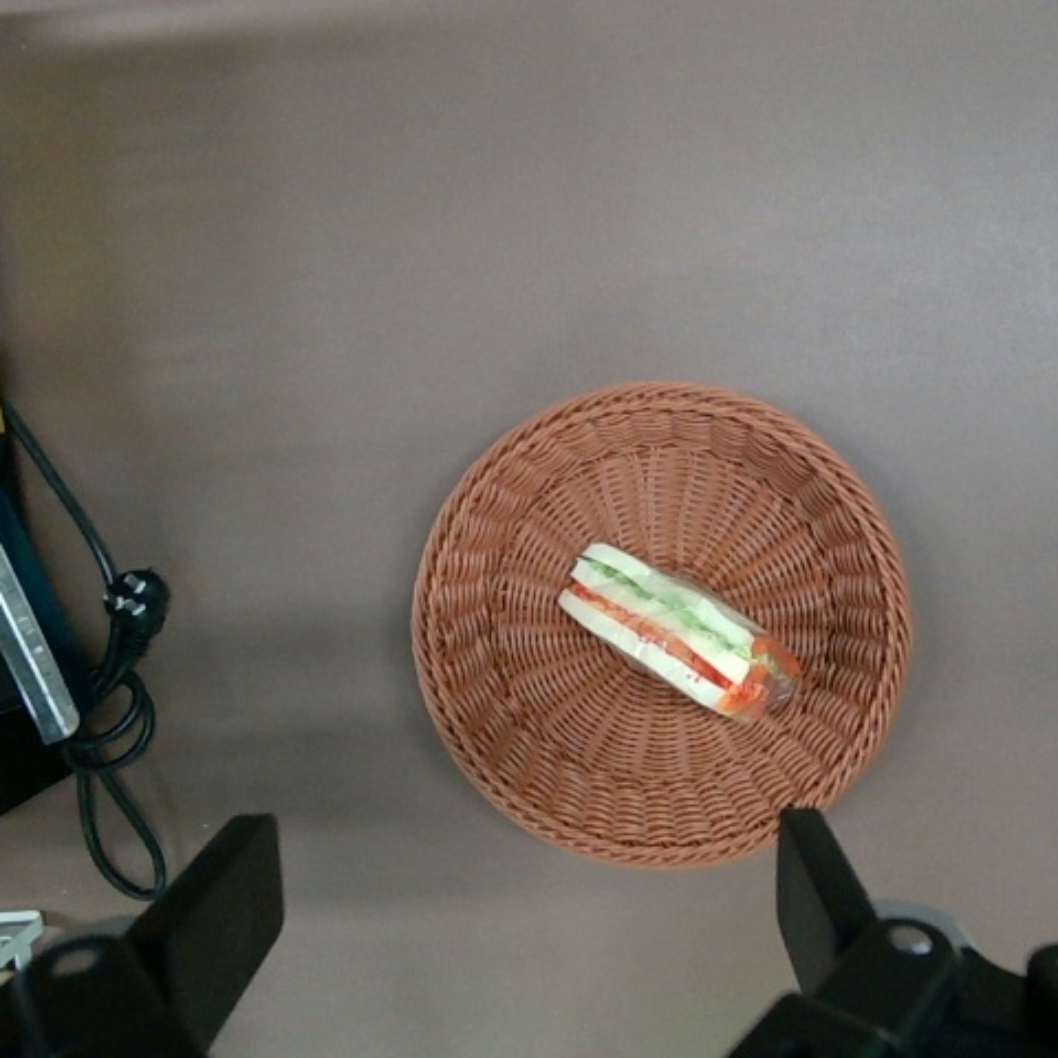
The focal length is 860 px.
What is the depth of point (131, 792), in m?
0.583
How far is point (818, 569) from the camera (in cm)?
53.8
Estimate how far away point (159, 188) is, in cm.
53.0
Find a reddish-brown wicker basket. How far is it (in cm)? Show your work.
Position in the image: (702, 479)
Edge pixels: (413, 624), (909, 624)
Apparent size = 909 − 413 = 496 px
Physical size ≈ 29.3 cm
Depth = focal length × physical size / apparent size = 860 × 29.3 / 496 = 50.8 cm
